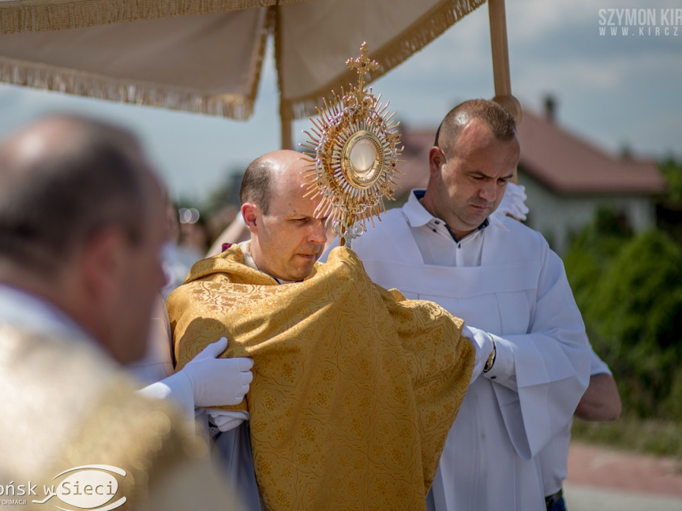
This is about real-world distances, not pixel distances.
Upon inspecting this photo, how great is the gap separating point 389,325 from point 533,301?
36.8 inches

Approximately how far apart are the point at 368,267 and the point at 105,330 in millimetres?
1915

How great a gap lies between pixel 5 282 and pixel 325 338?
129cm

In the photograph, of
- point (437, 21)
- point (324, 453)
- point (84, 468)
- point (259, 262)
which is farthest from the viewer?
point (437, 21)

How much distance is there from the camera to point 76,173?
120 centimetres

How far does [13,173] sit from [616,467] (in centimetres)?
744

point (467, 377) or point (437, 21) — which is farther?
point (437, 21)

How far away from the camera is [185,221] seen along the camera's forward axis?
851 centimetres

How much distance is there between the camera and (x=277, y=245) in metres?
2.68

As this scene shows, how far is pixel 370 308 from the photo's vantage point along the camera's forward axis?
2.44m

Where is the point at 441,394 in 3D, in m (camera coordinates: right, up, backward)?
(0.34, -0.48, -2.60)

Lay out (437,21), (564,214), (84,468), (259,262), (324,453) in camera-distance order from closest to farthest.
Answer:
1. (84,468)
2. (324,453)
3. (259,262)
4. (437,21)
5. (564,214)

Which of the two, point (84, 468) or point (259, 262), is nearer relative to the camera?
point (84, 468)

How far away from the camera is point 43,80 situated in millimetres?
3607

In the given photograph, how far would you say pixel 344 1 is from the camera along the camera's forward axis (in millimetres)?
3824

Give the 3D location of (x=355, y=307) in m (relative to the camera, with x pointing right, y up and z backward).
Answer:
(0.05, -0.16, -2.41)

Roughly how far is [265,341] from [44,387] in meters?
1.21

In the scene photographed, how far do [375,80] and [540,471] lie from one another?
214 cm

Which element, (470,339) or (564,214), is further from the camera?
(564,214)

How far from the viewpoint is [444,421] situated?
257cm

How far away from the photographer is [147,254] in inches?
48.5

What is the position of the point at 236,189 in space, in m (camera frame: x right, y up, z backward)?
(-1.55, 0.98, -11.29)

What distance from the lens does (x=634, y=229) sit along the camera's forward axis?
30041mm
